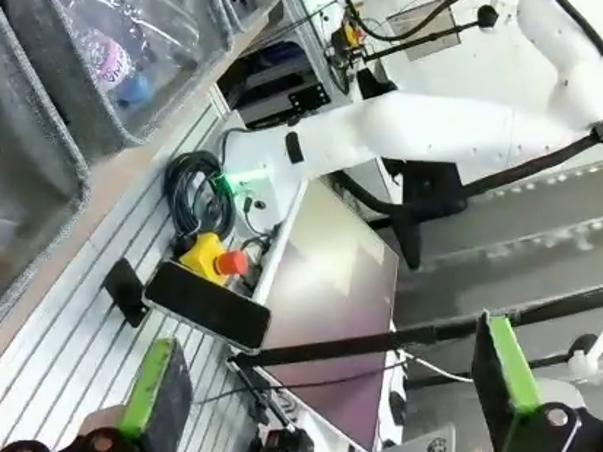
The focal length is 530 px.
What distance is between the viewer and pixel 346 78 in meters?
2.021

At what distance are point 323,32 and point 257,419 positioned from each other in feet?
4.805

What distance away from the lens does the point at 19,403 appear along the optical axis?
0.483 m

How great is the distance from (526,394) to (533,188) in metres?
4.146

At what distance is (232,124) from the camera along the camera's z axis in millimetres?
1053

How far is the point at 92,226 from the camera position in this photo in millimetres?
463

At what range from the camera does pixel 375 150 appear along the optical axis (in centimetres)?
91.0

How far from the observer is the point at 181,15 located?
0.583 metres

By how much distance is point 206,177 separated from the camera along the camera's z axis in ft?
2.912

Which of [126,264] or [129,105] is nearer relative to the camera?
[129,105]

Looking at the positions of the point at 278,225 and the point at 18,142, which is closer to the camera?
the point at 18,142

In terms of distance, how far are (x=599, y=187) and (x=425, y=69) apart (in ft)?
5.409

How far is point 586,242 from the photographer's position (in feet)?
10.608

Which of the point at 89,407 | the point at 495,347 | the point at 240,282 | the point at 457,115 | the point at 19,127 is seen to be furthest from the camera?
the point at 240,282

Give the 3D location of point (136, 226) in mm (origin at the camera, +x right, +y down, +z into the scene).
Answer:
(-237, 2, 737)

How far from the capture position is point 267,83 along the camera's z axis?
7.806ft

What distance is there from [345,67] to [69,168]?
1.798 metres

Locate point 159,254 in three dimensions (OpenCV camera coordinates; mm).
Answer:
(-212, 44, 775)

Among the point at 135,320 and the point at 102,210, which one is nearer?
the point at 102,210

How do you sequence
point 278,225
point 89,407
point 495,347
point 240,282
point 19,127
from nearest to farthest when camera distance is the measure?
point 495,347
point 19,127
point 89,407
point 240,282
point 278,225

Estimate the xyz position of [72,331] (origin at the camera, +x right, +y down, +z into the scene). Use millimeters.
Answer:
(-269, 129, 580)

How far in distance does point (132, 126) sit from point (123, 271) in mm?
294

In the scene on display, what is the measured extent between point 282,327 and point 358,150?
0.345 metres
